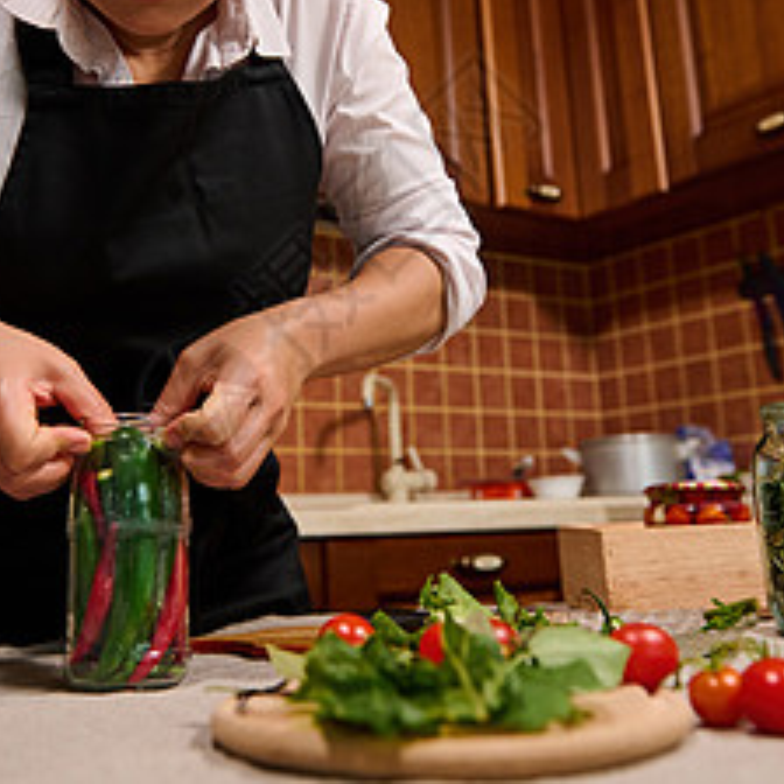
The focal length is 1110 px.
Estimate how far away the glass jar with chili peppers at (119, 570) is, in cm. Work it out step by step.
Opposite edges: (128, 416), (126, 689)
Real span ≈ 15.1 cm
Span in pixels = sqrt((128 - 126)^2 + (689 - 416)^2) = 273 px
Distance from the camera = focal length * real span / span in pixels = 1110 * 15.1 / 273 = 61.4 cm
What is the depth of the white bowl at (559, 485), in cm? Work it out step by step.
Opposite edges: (529, 488), (583, 486)
Real span ≈ 11.1 cm
Span in pixels = sqrt((583 - 529)^2 + (488 - 486)^2) = 54 px
Distance from the camera = focal length * real span / span in pixels = 1110 * 11.1 / 54 = 228.2 cm
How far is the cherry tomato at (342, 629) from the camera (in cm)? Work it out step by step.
Opposite edges: (324, 622), (373, 633)
Real span ≈ 2.9 cm
Span in pixels = sqrt((373 - 324)^2 + (633 - 622)^2) = 50 px
Distance from the camera = focal length * real span / span in pixels = 1110 * 2.9 / 50 = 64.4 cm
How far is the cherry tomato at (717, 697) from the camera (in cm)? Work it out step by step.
Opposite edges: (714, 667), (714, 729)
Real span ≈ 2.6 cm
Span in pixels = 729 - 667 = 62 px
Distance from the camera = focal length * real span / span in pixels = 1110 * 2.6 / 62 = 46.5 cm
